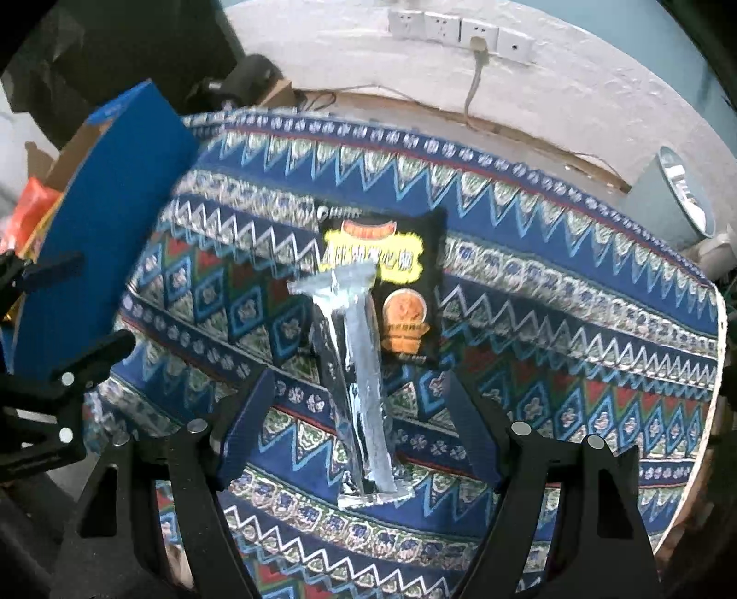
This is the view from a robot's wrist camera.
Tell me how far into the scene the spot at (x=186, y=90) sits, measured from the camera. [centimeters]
Looks like 54.5 cm.

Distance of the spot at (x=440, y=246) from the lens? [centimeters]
Estimated at 19.0 cm.

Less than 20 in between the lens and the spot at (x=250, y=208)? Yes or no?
yes

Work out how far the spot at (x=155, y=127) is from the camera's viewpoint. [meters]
Depth: 0.190 m.

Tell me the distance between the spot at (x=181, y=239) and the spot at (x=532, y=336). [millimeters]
About 283 mm apart.

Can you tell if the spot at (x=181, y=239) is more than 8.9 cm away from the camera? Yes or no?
yes

